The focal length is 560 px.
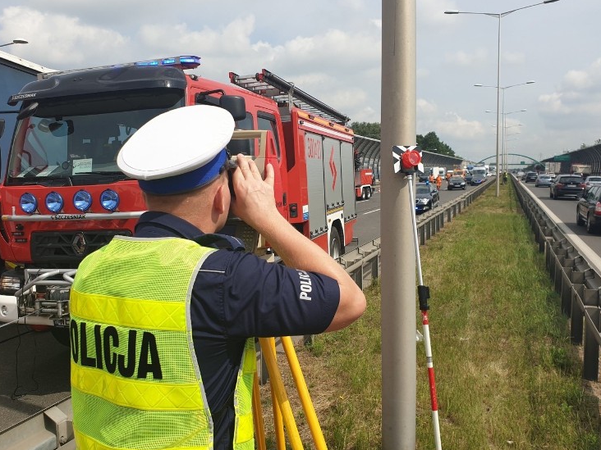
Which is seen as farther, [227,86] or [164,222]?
[227,86]

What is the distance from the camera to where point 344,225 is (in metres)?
11.4

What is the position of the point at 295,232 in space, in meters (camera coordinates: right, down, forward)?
(-0.01, 0.02, 1.57)

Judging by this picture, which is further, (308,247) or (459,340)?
(459,340)

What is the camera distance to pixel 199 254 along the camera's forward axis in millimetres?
1367

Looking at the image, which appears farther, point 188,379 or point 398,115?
point 398,115

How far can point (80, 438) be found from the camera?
1.51 meters

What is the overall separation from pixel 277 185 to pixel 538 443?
3911mm

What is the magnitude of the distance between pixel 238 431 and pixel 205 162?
2.31 ft

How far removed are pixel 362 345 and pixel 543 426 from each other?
2063 mm

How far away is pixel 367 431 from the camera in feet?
12.9

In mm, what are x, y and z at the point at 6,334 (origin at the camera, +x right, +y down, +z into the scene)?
(-3839, 1427, 7315)

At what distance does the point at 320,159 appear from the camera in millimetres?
9659

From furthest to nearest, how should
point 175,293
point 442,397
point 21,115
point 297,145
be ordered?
point 297,145, point 21,115, point 442,397, point 175,293

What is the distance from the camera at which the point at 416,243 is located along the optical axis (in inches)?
130

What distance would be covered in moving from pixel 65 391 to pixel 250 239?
3973 millimetres

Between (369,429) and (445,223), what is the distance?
15670 mm

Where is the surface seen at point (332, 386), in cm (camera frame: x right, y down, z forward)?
(27, 139, 485)

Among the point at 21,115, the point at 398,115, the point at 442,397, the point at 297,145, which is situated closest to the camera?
the point at 398,115

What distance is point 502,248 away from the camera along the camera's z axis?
39.7 ft

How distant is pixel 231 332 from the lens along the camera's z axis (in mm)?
1371

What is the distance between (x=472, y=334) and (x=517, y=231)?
34.5 ft

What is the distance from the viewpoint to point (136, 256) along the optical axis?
4.57 feet
